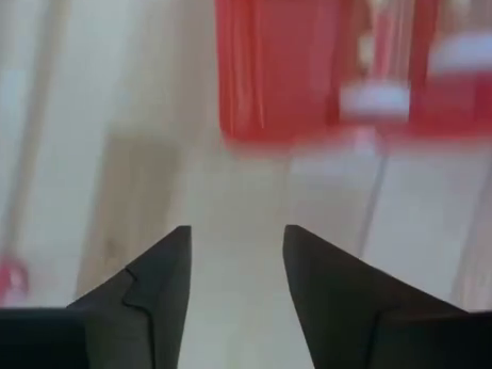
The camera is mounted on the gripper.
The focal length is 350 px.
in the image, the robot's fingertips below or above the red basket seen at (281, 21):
below
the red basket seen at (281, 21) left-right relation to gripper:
right
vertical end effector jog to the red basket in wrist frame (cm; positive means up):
7
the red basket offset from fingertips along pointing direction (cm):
8
